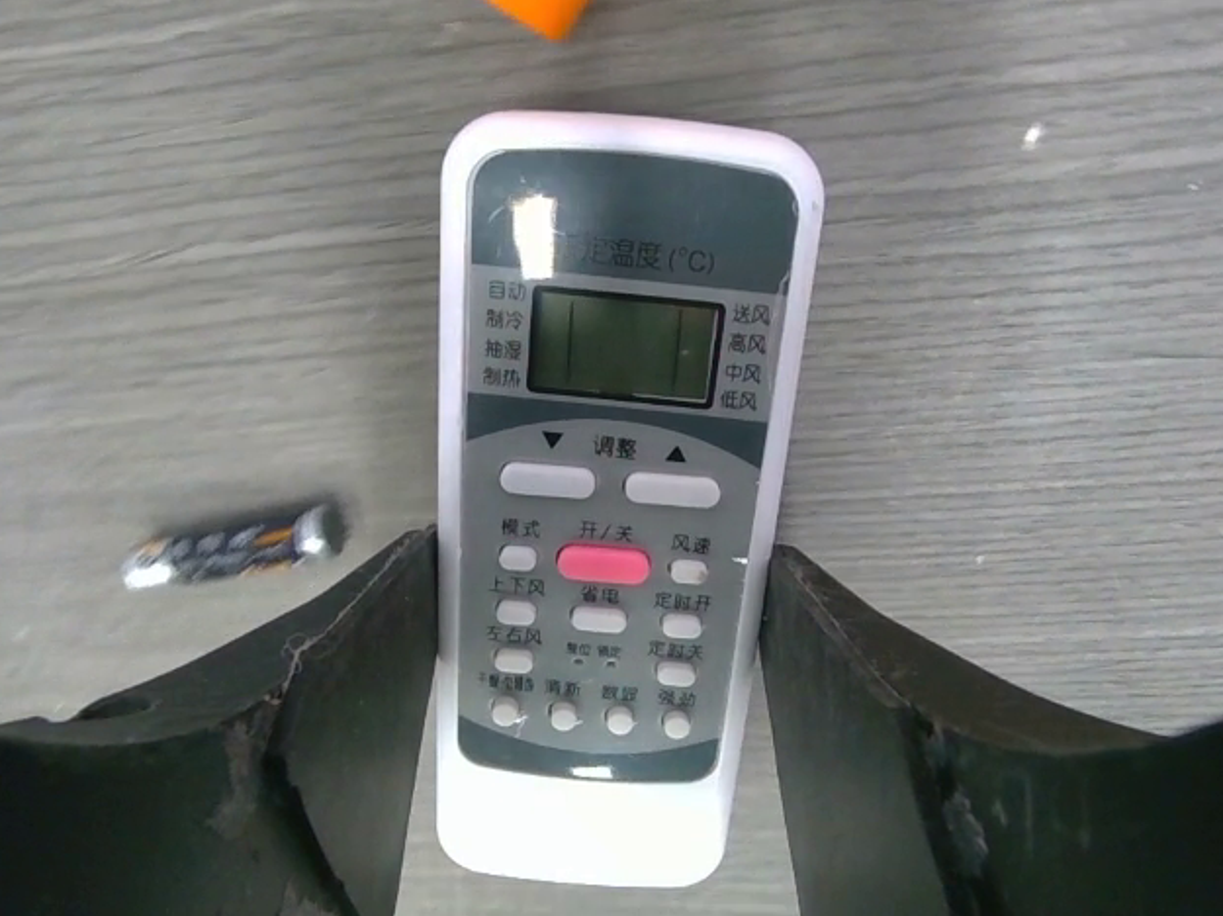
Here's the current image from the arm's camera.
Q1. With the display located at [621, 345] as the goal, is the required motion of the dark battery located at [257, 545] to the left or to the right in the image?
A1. Right.

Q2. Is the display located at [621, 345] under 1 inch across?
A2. Yes.

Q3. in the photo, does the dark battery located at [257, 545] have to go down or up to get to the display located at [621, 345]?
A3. Up.

